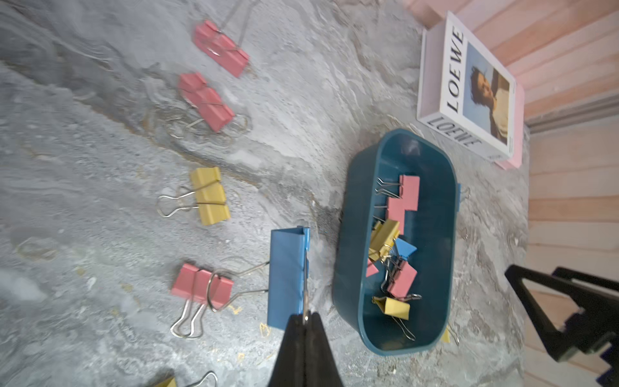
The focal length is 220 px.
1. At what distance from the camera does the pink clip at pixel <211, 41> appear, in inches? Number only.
8.3
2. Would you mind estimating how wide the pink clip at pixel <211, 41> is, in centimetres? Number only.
2.7
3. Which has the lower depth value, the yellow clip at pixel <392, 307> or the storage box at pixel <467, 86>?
yellow clip
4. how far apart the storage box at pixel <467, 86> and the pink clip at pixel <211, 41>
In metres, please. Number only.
0.417
